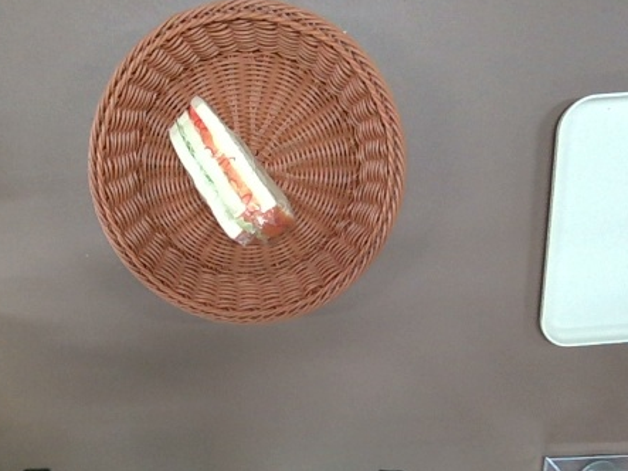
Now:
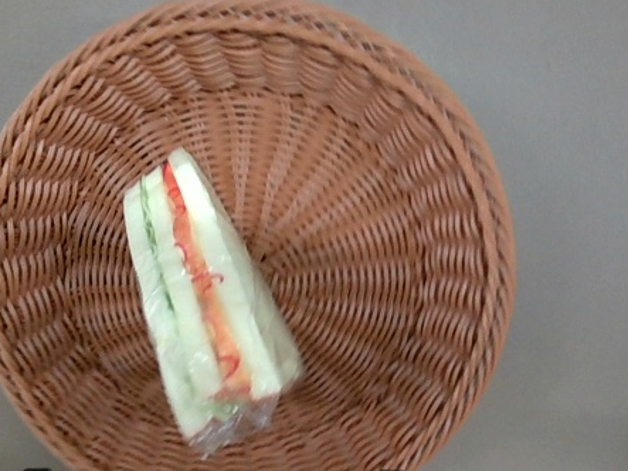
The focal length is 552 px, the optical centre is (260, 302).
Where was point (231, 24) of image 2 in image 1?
[211, 19]
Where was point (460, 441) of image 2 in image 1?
[406, 250]
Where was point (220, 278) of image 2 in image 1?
[234, 158]
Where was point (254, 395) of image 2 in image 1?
[263, 208]
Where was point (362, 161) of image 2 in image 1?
[303, 81]
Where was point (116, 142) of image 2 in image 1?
[157, 102]
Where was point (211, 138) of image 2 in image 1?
[212, 87]
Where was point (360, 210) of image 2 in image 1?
[308, 111]
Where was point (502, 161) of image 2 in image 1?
[390, 63]
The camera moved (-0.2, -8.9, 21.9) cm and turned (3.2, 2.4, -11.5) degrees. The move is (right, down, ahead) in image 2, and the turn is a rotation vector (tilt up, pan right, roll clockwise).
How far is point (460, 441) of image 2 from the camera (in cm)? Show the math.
Same point in image 1: (406, 250)
Lens distortion: small
Without the rotation = (406, 250) rotated by (-3.2, -2.4, 11.5) degrees = (386, 309)
Parallax in y = 309 - 441 = -132 px
Pixels from centre = 309 - 302 = 7 px
Depth = (focal length · move down - pixels from centre · move ahead) / parallax = (552 · (-8.9) - 7 · 21.9) / (-132) = (-4912.8 - 153.3) / (-132) = -5066.1 / (-132) = 38.4 cm
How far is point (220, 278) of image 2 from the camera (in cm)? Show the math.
Same point in image 1: (234, 158)
Lens distortion: small
Without the rotation = (234, 158) rotated by (-3.2, -2.4, 11.5) degrees = (237, 186)
Parallax in y = 186 - 278 = -92 px
Pixels from centre = 186 - 302 = -116 px
Depth = (focal length · move down - pixels from centre · move ahead) / parallax = (552 · (-8.9) - (-116) · 21.9) / (-92) = (-4912.8 - (-2540.4)) / (-92) = -2372.4 / (-92) = 25.8 cm
